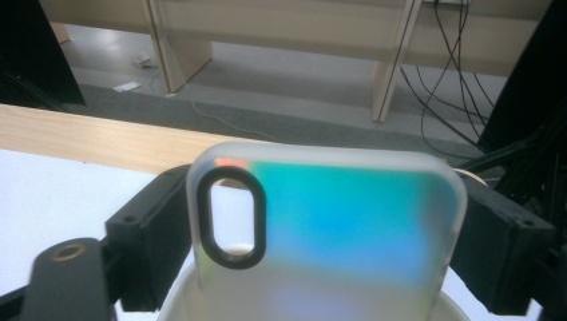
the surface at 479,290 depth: 0.078m
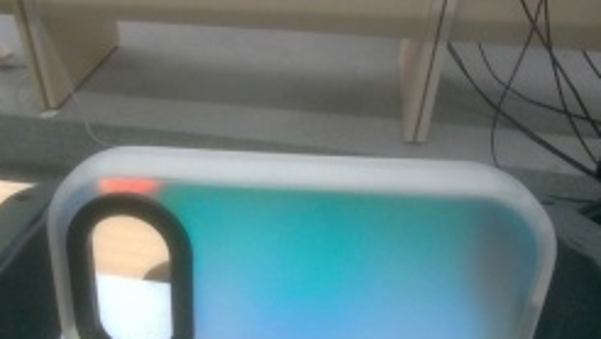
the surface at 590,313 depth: 0.083m
